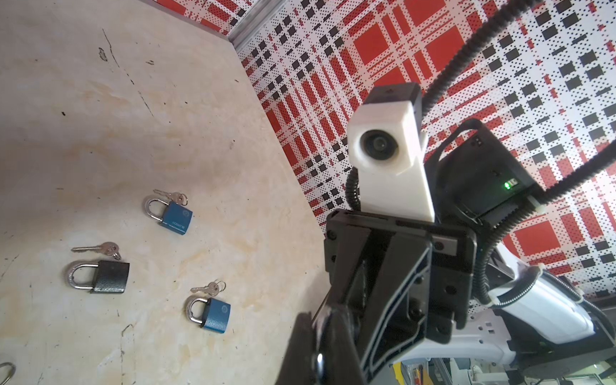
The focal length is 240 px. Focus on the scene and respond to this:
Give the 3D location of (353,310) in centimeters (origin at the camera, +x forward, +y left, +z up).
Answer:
(12.2, -2.4, -5.6)

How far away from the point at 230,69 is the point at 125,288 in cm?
54.3

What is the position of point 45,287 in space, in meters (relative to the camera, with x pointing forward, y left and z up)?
(0.246, 0.251, -0.085)

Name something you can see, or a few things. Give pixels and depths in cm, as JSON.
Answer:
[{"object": "loose key", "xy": [97, 247], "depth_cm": 28.7}]

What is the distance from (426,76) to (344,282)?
61.0cm

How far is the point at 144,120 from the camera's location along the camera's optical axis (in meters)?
0.40

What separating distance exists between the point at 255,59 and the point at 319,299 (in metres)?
0.68

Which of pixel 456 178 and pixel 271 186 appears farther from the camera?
pixel 271 186

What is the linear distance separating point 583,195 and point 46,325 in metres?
0.89

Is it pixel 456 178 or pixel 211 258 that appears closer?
pixel 456 178

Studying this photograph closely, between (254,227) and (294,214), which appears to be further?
(294,214)

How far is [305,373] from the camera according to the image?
6.5 centimetres

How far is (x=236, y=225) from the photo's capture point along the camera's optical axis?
462 mm

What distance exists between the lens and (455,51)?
544 mm

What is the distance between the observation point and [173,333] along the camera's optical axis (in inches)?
12.33

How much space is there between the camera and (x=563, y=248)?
0.53 meters

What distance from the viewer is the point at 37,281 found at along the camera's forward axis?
24.3 centimetres

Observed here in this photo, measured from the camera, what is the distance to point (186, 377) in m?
0.30
